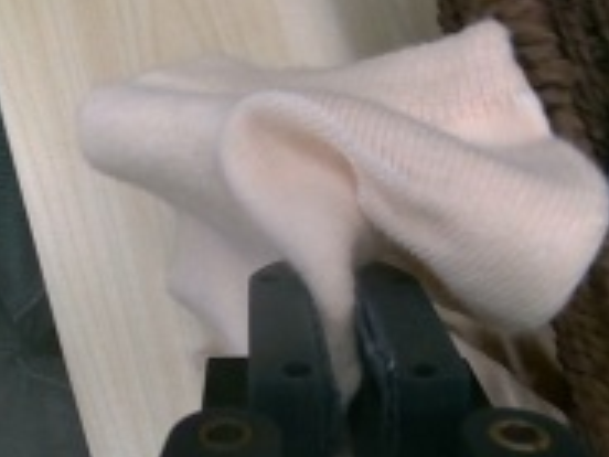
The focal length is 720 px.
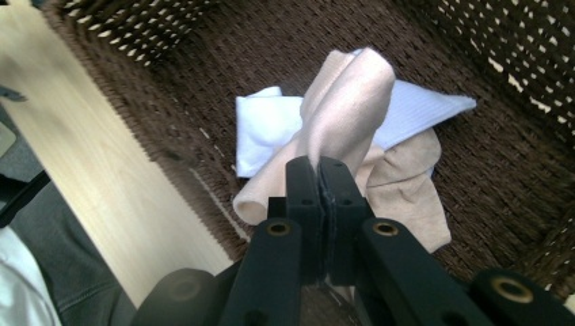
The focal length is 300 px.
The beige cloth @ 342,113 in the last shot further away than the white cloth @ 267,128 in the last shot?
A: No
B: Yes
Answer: A
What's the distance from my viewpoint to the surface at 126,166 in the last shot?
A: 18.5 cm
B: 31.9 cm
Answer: B
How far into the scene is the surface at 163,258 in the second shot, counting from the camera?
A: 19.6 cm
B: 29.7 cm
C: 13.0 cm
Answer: B
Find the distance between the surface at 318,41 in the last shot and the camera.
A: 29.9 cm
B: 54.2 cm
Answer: A
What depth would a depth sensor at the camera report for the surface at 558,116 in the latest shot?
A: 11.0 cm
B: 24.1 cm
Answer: B
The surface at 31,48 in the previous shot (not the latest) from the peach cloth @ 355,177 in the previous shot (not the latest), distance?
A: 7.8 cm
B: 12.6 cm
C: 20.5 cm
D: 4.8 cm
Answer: C
